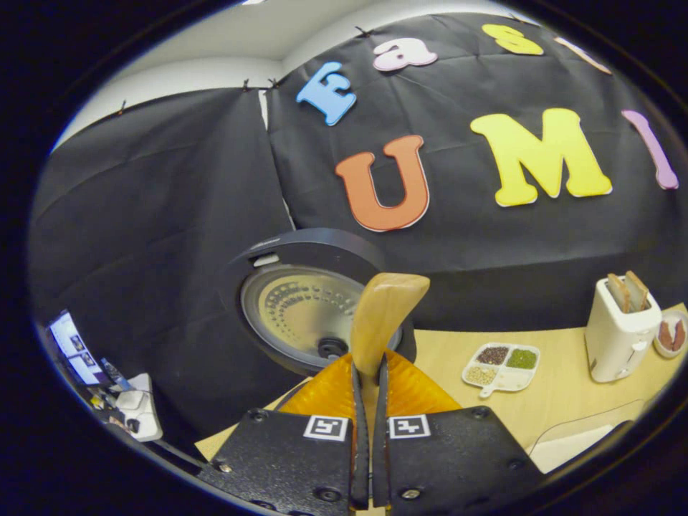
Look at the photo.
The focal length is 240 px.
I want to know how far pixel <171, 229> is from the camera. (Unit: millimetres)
699 millimetres
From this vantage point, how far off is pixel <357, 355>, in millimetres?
110 millimetres
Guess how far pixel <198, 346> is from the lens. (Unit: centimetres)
72.7 centimetres
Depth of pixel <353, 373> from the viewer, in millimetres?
105 millimetres
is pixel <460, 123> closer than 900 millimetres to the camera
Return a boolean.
true
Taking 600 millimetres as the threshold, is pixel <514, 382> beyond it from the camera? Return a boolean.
false
